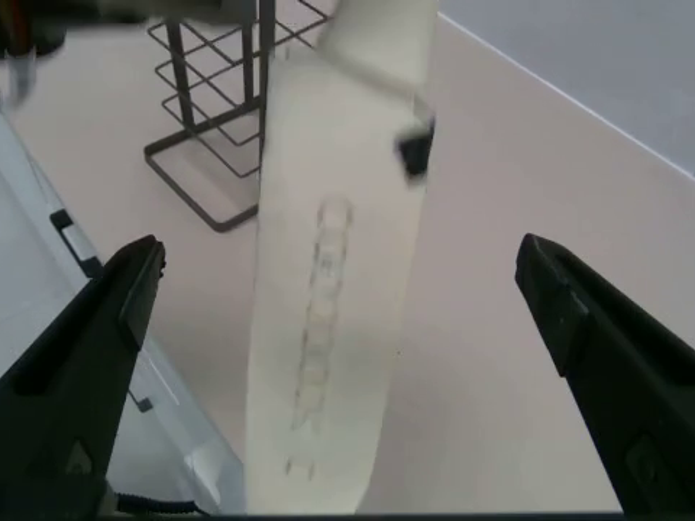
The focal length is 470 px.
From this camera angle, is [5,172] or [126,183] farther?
[5,172]

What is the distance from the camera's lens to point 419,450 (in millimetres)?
298

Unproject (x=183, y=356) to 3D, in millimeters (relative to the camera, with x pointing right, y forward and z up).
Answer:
(-110, 307, -65)

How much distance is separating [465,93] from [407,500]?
408mm

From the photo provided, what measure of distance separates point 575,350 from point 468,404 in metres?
0.23

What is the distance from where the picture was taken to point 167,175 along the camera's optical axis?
0.39 m

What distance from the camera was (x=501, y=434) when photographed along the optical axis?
0.31 metres

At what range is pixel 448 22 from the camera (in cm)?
59.7

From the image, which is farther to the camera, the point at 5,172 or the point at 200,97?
the point at 5,172

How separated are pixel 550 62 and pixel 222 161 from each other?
1.384ft

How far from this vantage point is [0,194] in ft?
3.88

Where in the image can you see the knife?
(326,361)

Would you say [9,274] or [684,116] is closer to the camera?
[684,116]

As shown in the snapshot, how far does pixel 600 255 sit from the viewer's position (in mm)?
417

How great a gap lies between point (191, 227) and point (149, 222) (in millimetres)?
33

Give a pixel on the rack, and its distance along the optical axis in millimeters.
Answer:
(216, 100), 442 millimeters

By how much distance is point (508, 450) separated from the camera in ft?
1.00

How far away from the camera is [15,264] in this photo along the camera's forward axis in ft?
3.59

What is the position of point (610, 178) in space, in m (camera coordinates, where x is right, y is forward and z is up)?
(0.253, 0.476, 0.079)
